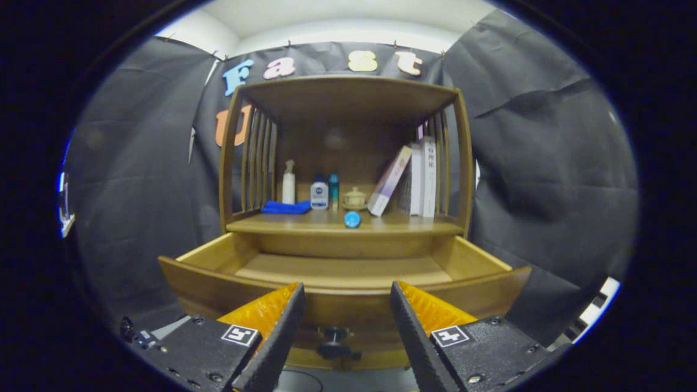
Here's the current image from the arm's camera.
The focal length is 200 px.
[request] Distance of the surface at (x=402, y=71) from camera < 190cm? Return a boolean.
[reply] true
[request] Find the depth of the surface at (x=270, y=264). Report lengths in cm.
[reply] Estimated at 41.4cm.
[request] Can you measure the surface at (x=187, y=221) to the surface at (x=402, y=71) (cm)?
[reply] roughly 177.3cm
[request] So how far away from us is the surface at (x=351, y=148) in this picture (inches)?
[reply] Depth: 28.3in.
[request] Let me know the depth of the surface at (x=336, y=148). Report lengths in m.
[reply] 0.719m.
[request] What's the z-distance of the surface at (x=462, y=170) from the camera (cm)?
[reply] Approximately 38.5cm.
